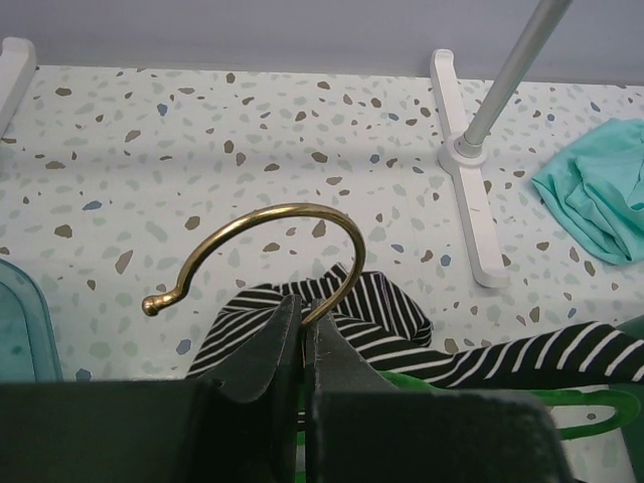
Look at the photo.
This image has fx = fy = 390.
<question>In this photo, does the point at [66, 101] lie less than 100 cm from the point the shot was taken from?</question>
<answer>yes</answer>
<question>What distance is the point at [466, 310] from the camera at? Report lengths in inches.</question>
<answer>The camera is 16.8 in from the point at [466, 310].</answer>
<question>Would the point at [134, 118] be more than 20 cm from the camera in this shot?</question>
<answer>yes</answer>
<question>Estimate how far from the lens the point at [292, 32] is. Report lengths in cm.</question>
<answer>I'd estimate 53.7 cm.</answer>
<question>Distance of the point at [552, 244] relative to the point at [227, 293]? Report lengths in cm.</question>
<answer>About 39.2 cm apart.</answer>
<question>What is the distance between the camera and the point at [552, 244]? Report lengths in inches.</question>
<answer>The depth is 18.9 in.</answer>
